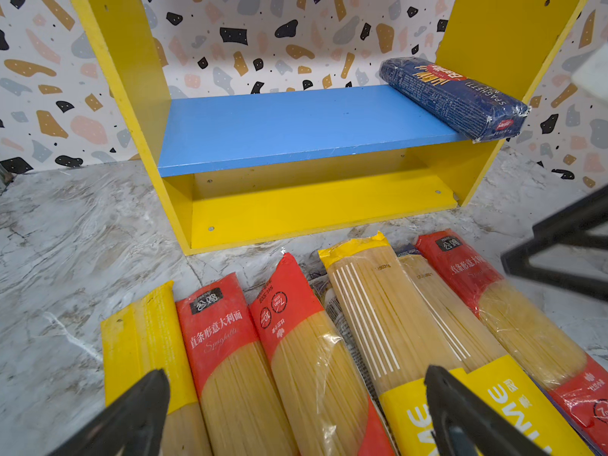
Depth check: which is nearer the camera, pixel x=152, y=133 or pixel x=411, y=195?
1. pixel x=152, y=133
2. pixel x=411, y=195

1.

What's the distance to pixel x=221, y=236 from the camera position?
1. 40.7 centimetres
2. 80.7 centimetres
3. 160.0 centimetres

1.

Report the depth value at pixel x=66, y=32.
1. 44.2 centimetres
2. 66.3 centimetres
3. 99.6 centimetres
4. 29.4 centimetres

1.

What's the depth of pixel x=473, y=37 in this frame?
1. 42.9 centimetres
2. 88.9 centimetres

1.

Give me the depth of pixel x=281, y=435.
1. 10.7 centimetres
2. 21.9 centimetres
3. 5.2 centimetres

2.

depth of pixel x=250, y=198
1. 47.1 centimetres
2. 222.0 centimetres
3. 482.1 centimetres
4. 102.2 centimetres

1.

